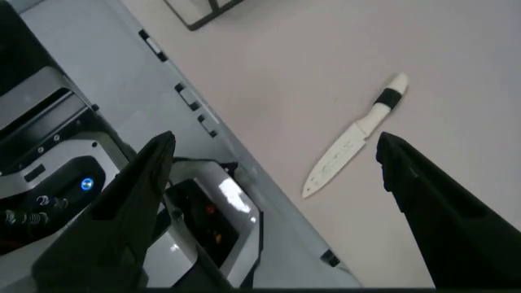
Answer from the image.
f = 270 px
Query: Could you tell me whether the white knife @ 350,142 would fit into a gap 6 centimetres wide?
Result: Yes.
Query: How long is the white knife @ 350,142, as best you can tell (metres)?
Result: 0.194 metres, roughly.
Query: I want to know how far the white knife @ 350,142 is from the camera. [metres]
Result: Estimated at 0.318 metres.
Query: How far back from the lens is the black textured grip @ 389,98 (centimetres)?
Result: About 32.3 centimetres from the camera.
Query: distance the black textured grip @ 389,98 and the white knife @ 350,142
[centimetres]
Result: Around 7.5 centimetres.
